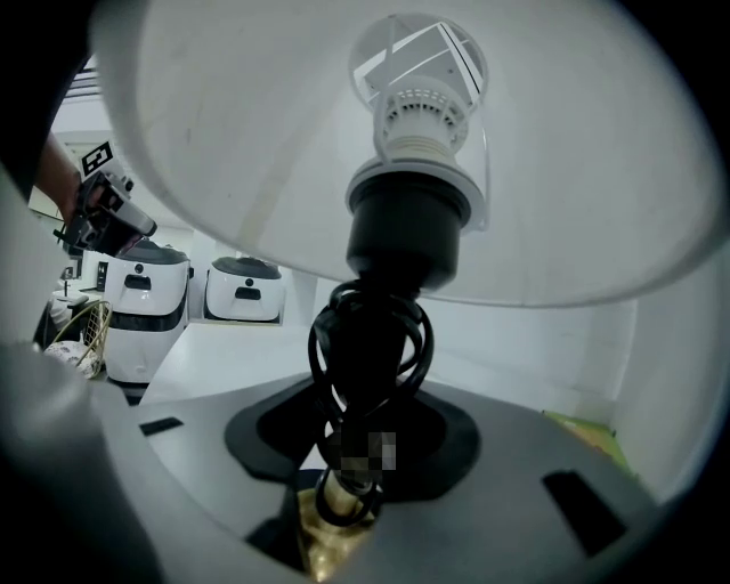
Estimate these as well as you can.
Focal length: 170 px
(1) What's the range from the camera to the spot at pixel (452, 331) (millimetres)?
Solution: approximately 429 millimetres
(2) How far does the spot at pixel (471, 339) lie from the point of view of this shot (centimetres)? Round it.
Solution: approximately 39 centimetres
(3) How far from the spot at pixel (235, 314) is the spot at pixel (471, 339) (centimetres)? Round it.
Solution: approximately 121 centimetres
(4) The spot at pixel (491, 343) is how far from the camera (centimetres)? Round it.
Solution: approximately 35 centimetres
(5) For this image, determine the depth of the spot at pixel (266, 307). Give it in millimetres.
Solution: approximately 1081 millimetres
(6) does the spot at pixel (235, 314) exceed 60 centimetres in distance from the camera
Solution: yes
